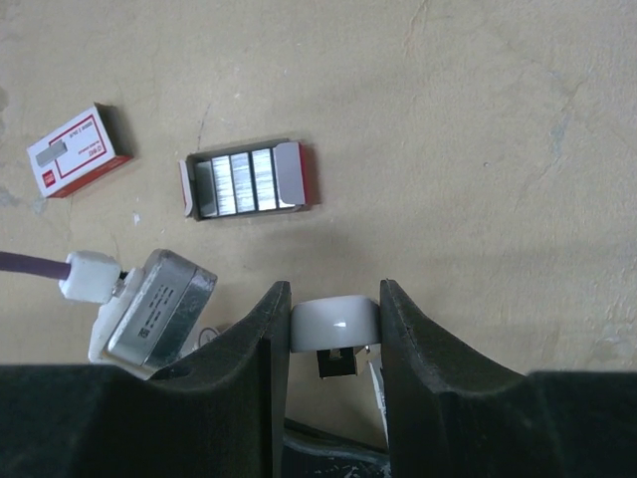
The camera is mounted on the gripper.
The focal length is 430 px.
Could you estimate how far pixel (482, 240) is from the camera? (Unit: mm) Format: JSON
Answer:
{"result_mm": 222}
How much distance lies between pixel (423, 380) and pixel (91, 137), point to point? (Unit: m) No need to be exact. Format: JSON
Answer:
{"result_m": 0.28}
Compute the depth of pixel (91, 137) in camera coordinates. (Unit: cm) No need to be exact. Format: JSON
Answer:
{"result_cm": 28}
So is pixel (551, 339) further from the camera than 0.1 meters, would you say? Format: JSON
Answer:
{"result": true}
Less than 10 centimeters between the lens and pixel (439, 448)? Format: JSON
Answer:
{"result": true}
